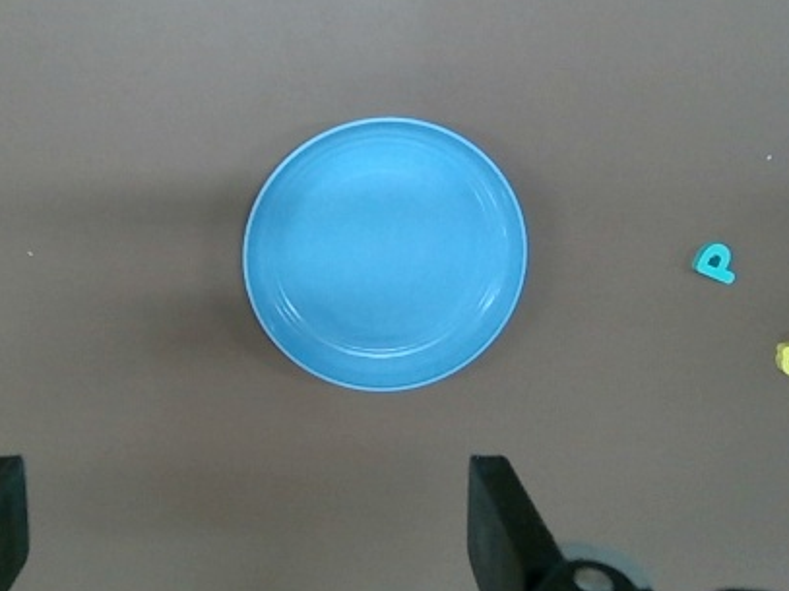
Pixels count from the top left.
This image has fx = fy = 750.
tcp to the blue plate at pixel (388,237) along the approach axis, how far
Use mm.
about 372 millimetres
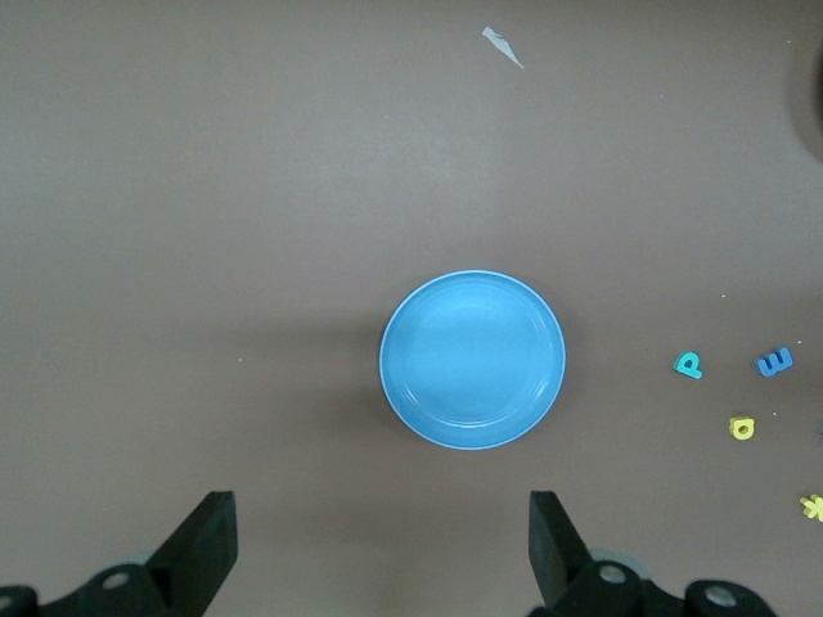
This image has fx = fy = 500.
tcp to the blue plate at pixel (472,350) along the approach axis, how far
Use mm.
about 379 millimetres
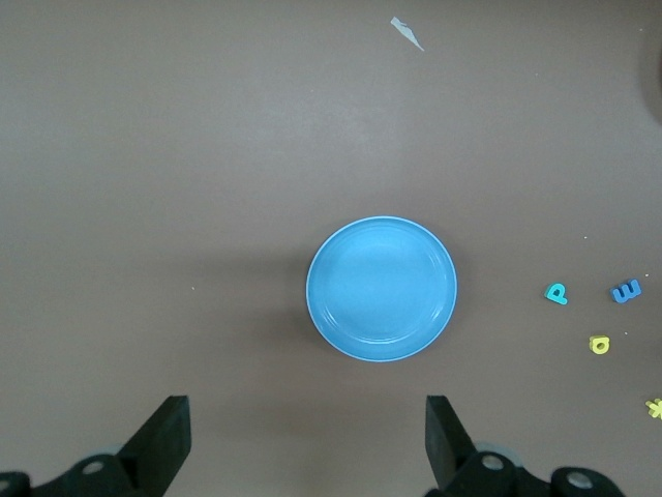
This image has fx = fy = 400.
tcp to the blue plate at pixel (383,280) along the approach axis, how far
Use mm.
about 374 millimetres
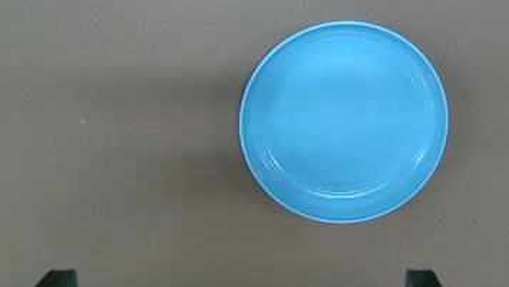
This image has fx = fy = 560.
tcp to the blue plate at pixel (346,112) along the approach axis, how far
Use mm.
about 375 millimetres
